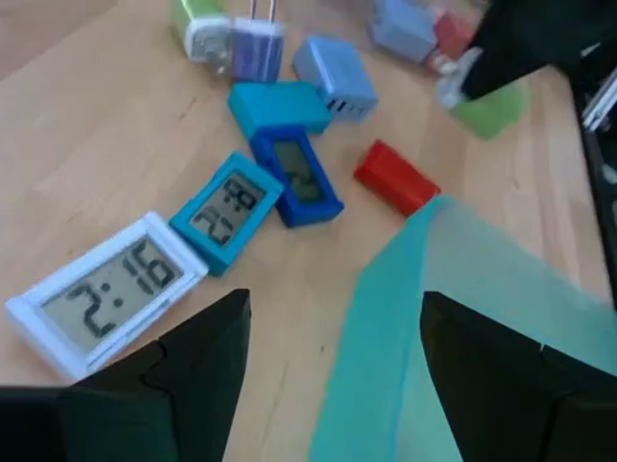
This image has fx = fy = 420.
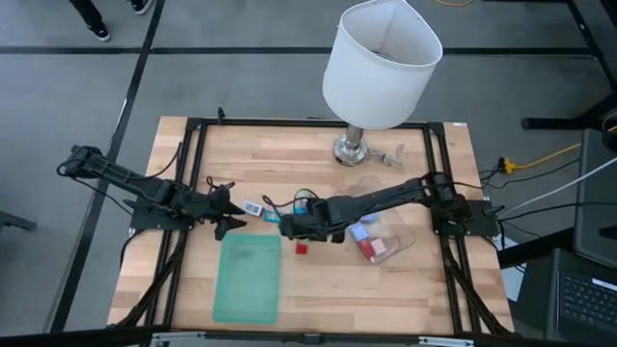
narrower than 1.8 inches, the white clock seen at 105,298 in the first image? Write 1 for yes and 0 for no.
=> 1
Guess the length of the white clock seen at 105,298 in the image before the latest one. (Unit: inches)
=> about 2.5 inches
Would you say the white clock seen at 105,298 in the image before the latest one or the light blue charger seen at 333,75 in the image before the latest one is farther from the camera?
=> the light blue charger
